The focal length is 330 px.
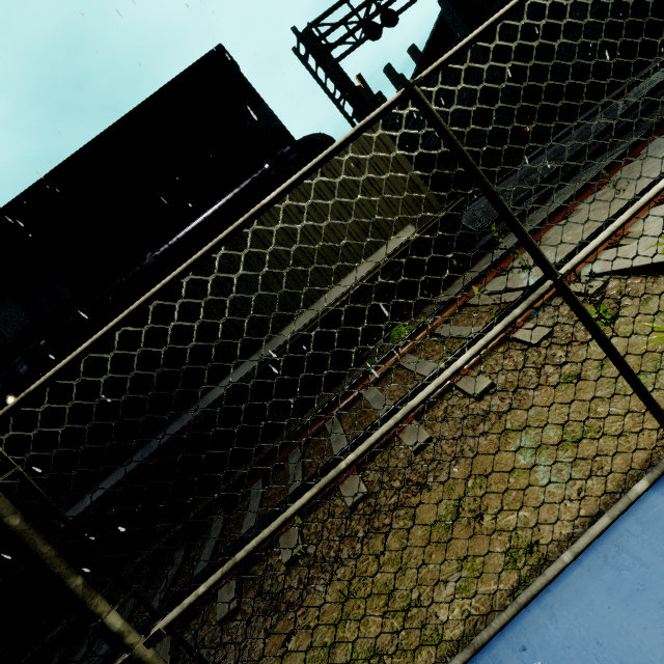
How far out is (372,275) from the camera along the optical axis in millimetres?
7520

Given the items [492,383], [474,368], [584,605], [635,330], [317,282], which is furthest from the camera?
[317,282]

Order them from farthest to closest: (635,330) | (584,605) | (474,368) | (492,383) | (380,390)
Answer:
(380,390) → (474,368) → (492,383) → (635,330) → (584,605)

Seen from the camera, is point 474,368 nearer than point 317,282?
Yes

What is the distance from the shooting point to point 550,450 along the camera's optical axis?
7.09 feet

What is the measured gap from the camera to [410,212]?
7.81m

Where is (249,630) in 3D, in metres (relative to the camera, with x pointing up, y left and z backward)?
(-2.43, 0.67, -2.70)

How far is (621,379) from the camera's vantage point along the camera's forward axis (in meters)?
2.24

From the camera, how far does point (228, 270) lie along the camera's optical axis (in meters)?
7.45

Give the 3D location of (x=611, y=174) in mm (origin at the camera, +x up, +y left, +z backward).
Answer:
(2778, -4941, -5867)

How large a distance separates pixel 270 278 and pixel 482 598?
6.75 m

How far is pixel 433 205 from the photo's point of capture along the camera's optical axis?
781cm

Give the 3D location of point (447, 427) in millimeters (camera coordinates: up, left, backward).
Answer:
(-887, -1069, -3068)

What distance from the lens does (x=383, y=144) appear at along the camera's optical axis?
305 inches

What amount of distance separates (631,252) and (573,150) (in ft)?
50.9

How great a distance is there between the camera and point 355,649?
6.41 feet

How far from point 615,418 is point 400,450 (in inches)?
68.8

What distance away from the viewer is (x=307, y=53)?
1090 cm

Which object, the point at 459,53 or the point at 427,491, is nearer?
the point at 459,53

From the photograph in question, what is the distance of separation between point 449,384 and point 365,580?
1.97m

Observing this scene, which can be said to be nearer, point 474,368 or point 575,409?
point 575,409

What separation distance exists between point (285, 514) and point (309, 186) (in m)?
7.46

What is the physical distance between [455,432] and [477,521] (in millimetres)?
941
